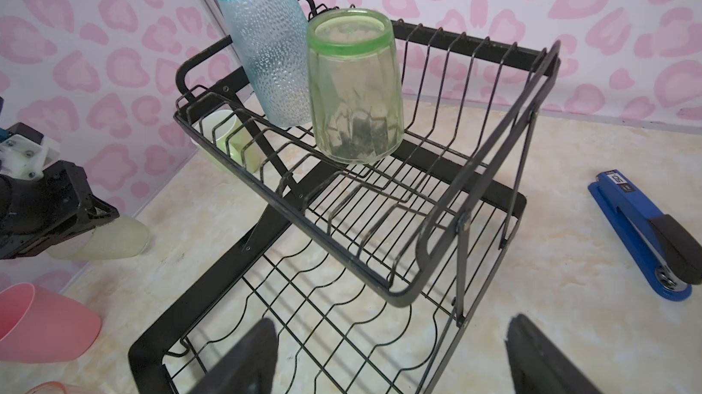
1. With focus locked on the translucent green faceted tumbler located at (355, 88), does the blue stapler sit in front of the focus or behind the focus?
Behind the focus.
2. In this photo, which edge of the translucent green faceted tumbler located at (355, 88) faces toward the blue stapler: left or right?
Right.
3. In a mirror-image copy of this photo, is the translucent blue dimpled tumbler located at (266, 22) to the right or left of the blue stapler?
Right.
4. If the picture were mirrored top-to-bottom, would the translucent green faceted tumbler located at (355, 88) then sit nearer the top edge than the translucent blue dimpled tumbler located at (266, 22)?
Yes.
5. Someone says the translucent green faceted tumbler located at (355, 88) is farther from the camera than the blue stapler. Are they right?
No.
